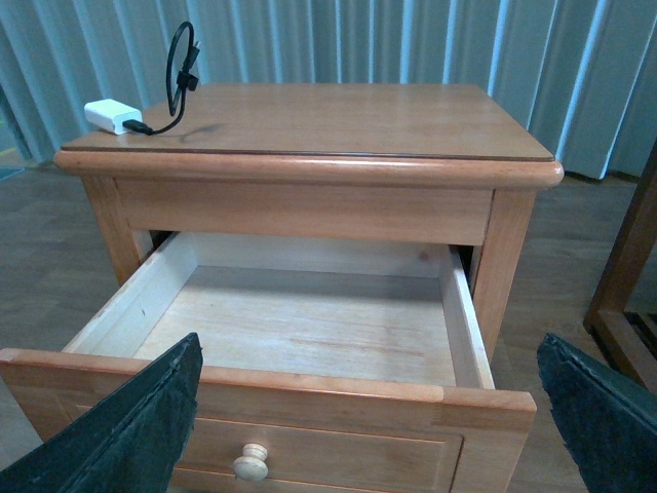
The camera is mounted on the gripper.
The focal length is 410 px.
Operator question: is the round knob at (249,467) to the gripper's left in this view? Yep
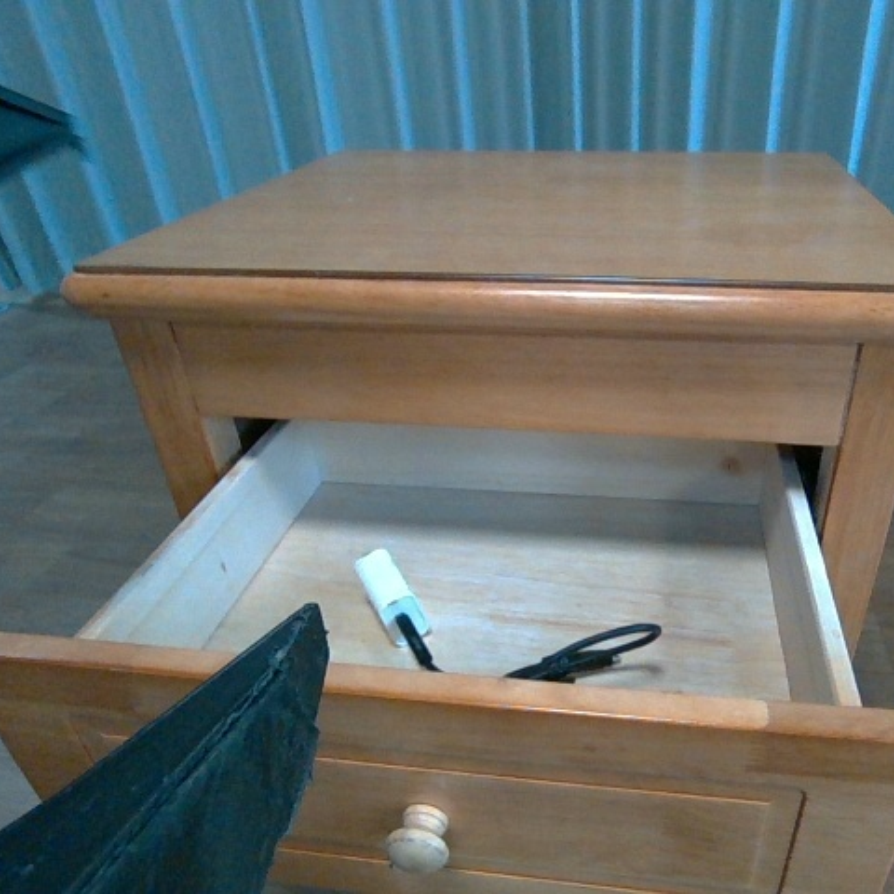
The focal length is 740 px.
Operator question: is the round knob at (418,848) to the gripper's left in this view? Yep
